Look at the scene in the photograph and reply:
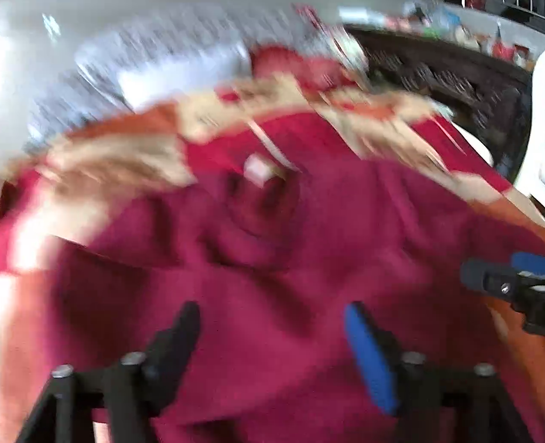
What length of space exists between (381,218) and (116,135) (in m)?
0.434

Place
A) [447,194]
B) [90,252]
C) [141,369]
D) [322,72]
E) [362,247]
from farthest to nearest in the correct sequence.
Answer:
[322,72]
[447,194]
[362,247]
[90,252]
[141,369]

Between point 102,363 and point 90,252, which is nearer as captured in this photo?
point 102,363

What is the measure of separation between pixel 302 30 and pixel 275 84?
0.538 meters

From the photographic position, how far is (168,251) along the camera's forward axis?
0.668 ft

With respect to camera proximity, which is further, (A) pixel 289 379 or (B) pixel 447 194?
(B) pixel 447 194

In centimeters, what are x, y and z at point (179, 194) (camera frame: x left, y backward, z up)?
(9.2, -24.9, 2.7)

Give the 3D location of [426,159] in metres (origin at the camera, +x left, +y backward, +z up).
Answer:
(-0.302, -0.442, 0.126)

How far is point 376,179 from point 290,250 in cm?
12.4

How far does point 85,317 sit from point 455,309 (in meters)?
0.297

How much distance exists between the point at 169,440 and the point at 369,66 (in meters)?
1.488

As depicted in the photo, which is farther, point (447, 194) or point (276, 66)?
point (276, 66)

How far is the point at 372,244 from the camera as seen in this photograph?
8.70 inches

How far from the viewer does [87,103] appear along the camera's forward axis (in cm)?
63.0

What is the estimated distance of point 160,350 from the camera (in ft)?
0.242

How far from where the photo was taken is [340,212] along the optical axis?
0.239m

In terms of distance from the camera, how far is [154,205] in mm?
232

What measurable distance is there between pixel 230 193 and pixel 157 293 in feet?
0.383

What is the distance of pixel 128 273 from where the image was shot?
18.5 cm

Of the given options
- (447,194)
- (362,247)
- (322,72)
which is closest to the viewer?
(362,247)

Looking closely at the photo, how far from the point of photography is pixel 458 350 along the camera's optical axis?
153 mm

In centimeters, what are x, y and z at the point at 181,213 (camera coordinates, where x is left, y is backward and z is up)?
(8.5, -23.5, 0.8)

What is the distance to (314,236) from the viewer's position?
0.226m
